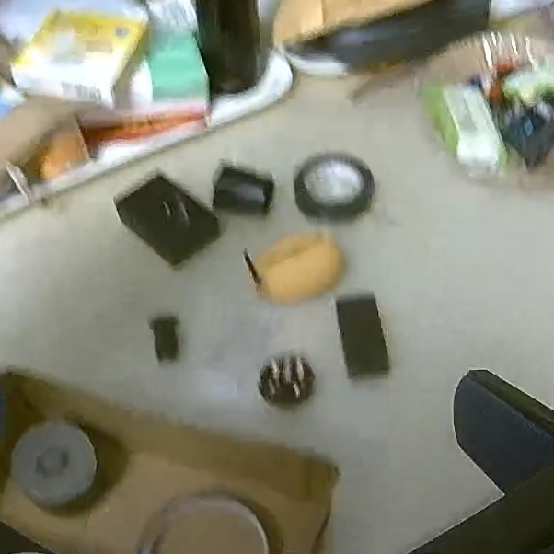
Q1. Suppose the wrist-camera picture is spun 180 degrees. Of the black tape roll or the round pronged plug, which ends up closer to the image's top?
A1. The round pronged plug.

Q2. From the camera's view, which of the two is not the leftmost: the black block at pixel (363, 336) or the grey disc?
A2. The black block.

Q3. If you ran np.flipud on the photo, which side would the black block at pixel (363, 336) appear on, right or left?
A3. Right.

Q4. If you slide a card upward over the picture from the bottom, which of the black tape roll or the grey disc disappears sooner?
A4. The grey disc.

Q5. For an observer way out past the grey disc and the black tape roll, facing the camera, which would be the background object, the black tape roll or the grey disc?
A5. The grey disc.

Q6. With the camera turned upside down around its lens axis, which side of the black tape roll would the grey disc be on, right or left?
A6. Right.

